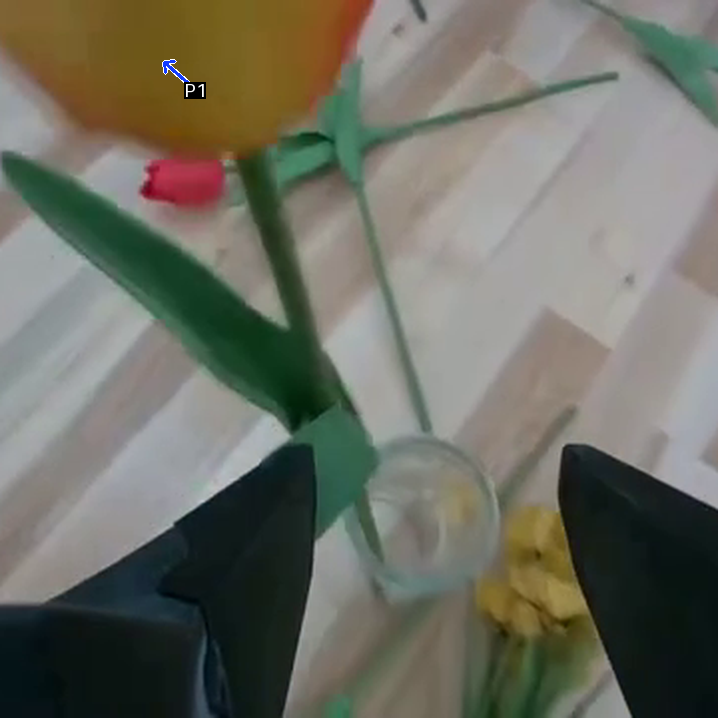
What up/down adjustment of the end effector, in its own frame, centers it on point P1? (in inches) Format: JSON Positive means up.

{"up_in": 2.4}

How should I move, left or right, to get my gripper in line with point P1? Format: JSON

{"answer": "left"}

